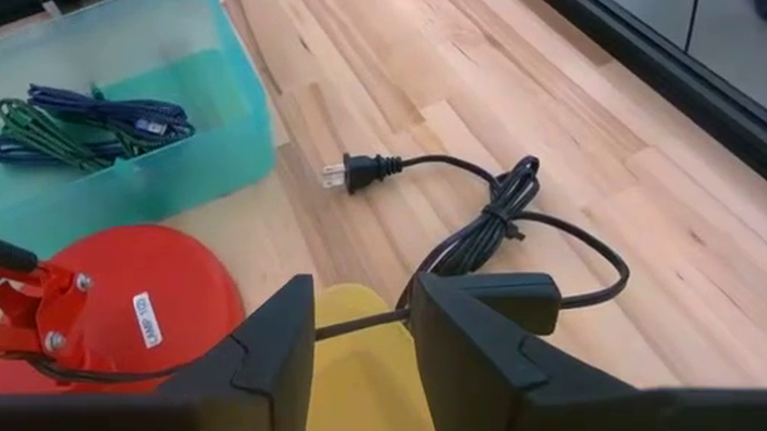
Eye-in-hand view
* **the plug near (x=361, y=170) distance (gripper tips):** 8.3 inches
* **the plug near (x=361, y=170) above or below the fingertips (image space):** above
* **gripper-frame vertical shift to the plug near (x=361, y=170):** down: 1.2 inches
